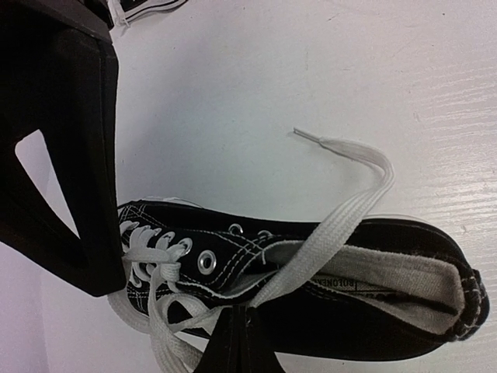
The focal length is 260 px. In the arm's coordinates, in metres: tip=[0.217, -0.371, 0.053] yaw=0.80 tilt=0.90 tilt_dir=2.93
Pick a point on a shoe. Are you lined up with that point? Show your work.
Shoe: pixel (351, 287)
Spot straight below the gripper: (294, 297)
Offset right in the picture: about 0.040 m
Offset up in the picture: about 0.011 m
Picture right, in the arm's axes = (cos(yaw), sin(yaw)) = (cos(0.80), sin(0.80)) = (0.697, 0.717)
Picture up, in the arm's axes = (-sin(yaw), cos(yaw)) = (-0.717, 0.697)
Move = offset right * picture right + offset up * picture up = 0.040 * (0.697, 0.717) + 0.011 * (-0.717, 0.697) = (0.020, 0.036) m
Goal = tip + move = (0.217, -0.371) + (0.020, 0.036) = (0.237, -0.335) m
Length of the move = sqrt(0.020^2 + 0.036^2) = 0.041 m
Lined up (within 0.02 m)? 0.041 >= 0.02, so no
